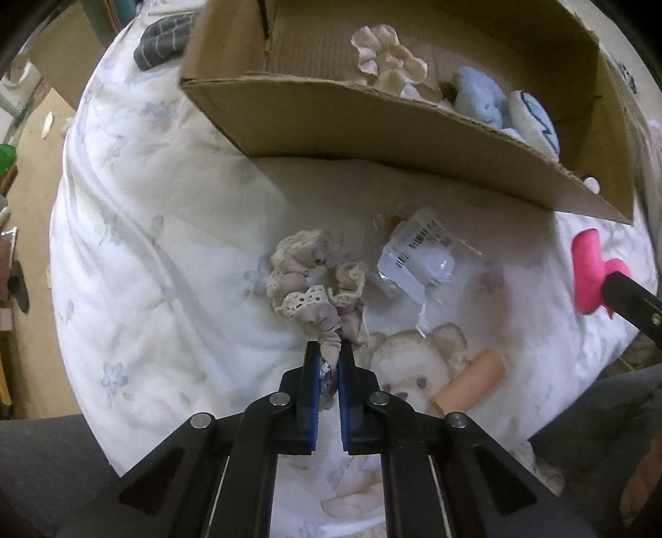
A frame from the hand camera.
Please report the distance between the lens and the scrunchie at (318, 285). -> That's 111 mm.
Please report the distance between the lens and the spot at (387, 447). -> That's 57 mm.
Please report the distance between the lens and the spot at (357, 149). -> That's 115 mm.
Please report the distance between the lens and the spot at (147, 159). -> That's 122 mm.
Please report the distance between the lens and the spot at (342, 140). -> That's 101 mm.
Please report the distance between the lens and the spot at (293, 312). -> That's 105 mm.
